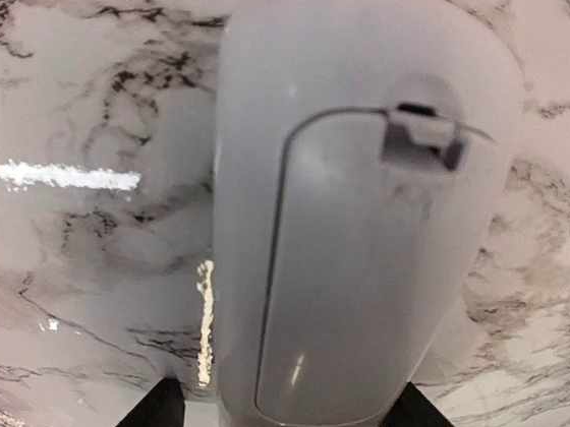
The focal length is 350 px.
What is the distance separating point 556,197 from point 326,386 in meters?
0.071

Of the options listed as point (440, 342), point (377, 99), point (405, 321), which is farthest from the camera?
point (440, 342)

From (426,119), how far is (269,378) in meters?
0.062

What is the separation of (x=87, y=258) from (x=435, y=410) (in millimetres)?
87

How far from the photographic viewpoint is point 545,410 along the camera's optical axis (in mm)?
131

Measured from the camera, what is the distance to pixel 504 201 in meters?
0.066

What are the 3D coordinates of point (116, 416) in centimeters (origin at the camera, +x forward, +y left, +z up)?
(10.1, 6.0, -7.3)

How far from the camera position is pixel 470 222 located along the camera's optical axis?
61 mm

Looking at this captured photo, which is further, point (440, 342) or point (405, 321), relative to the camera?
point (440, 342)

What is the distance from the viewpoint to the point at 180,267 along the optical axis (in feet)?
0.227

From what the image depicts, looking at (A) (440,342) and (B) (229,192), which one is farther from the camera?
(A) (440,342)

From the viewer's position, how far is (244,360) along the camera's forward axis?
73 millimetres

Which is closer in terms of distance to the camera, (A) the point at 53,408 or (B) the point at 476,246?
(B) the point at 476,246

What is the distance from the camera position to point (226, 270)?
0.066 metres

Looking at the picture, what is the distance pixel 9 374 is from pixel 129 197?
9.8cm

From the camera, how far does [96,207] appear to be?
0.061 meters

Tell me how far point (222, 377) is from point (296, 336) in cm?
3.1

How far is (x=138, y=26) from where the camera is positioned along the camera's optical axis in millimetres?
47

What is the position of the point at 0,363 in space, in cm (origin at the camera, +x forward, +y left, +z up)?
(8.7, 10.0, -5.3)

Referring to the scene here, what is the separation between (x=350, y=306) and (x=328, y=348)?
0.039ft

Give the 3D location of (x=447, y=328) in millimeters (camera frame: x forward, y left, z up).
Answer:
(85, -44, -31)

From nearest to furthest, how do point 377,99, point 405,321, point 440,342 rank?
point 377,99, point 405,321, point 440,342

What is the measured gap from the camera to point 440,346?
0.088 m
